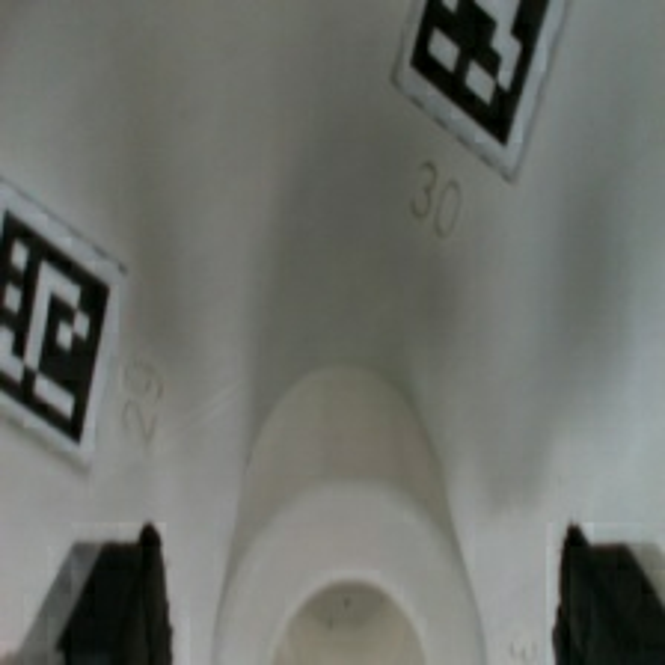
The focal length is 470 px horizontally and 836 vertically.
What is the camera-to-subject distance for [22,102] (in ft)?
0.28

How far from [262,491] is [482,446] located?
47 millimetres

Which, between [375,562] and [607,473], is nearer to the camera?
[375,562]

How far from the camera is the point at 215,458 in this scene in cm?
9.8

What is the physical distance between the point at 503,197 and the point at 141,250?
7.0cm

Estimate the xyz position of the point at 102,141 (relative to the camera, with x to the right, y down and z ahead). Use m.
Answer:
(-0.043, -0.019, 0.086)

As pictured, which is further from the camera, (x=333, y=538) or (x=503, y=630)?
(x=503, y=630)

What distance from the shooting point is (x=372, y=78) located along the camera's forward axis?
0.279ft

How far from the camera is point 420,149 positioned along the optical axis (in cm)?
8.8

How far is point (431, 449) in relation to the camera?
0.10 m

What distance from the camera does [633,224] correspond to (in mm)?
90

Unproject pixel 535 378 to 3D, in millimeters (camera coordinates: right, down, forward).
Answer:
(41, 6, 96)

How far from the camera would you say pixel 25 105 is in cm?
8.6

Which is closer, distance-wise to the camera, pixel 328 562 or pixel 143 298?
pixel 328 562

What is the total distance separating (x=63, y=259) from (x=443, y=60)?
0.245 ft

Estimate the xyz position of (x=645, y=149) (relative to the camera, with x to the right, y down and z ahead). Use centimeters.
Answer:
(5.8, -1.9, 8.8)

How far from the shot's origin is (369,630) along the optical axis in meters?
0.10

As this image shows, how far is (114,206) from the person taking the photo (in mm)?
88

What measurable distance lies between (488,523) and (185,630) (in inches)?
2.68

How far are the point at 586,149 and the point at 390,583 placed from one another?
58mm

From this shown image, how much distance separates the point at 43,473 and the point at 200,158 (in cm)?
5.0
